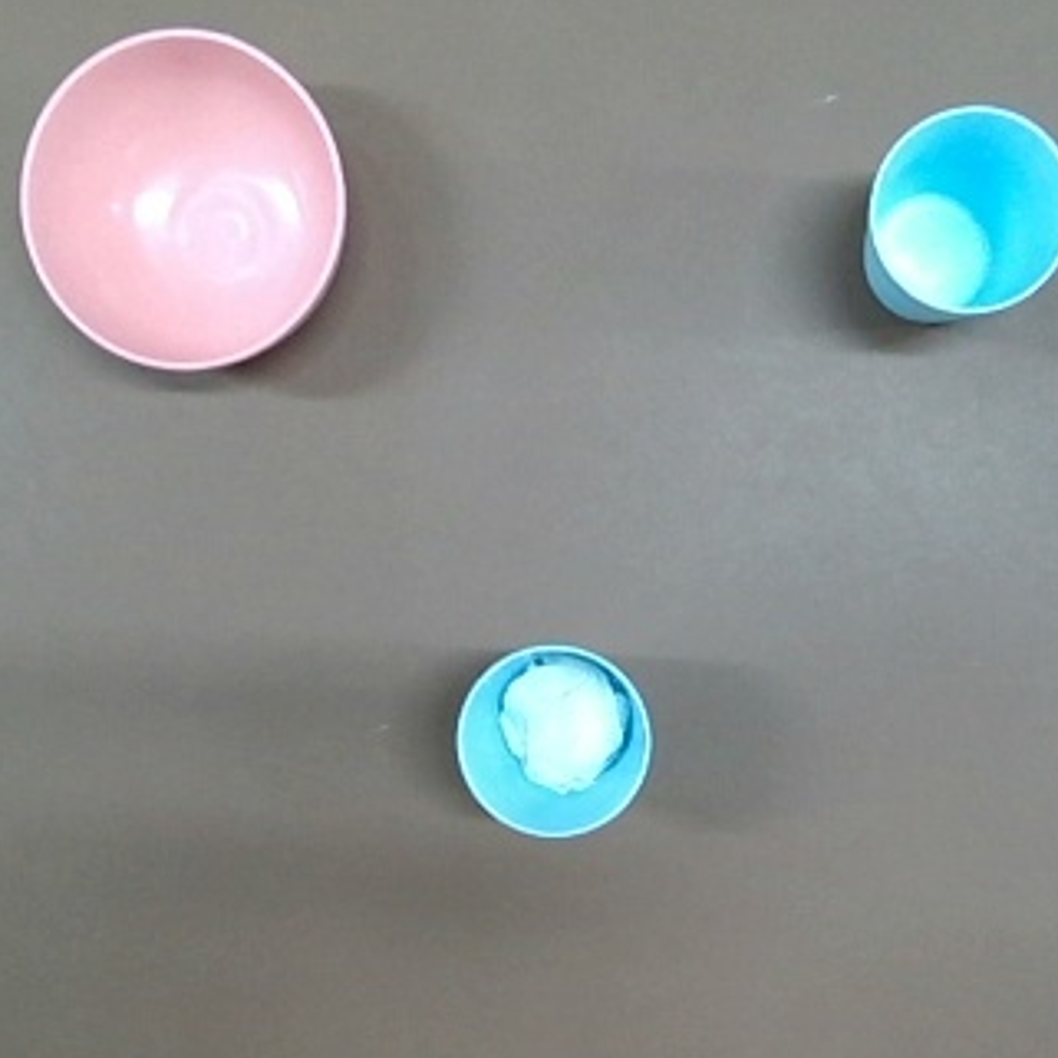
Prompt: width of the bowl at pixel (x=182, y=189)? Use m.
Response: 0.132 m or so.

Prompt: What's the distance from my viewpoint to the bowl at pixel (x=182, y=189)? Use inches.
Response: I'd say 21.8 in.

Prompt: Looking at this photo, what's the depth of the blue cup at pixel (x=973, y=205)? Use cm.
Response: 54.0 cm from the camera.

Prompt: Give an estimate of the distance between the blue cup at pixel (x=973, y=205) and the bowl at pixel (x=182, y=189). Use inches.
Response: Best guess: 13.4 in.

